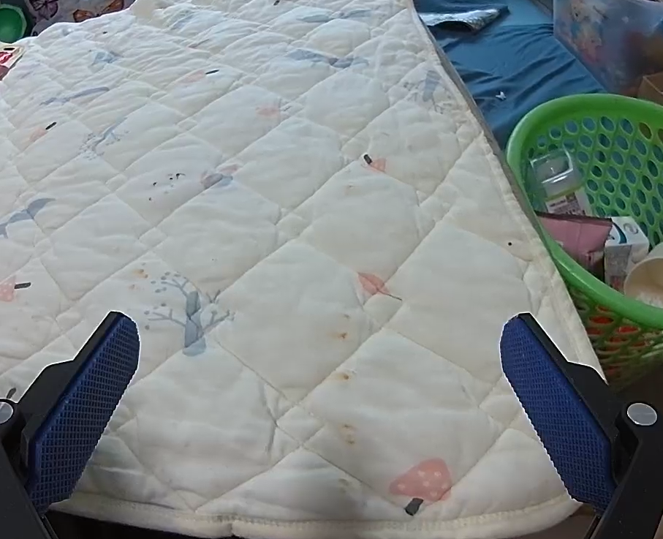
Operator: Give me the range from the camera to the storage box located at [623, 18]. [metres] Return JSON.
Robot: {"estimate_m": 0.670}
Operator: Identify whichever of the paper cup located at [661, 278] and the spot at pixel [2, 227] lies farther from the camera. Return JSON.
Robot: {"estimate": "paper cup located at [661, 278]"}
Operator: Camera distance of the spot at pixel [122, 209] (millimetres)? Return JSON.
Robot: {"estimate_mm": 295}
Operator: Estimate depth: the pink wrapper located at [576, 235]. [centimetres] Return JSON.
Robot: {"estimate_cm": 31.5}
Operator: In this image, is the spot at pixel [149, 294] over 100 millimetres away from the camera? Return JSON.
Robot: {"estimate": true}
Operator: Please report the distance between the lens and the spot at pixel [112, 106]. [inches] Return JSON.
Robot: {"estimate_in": 15.3}
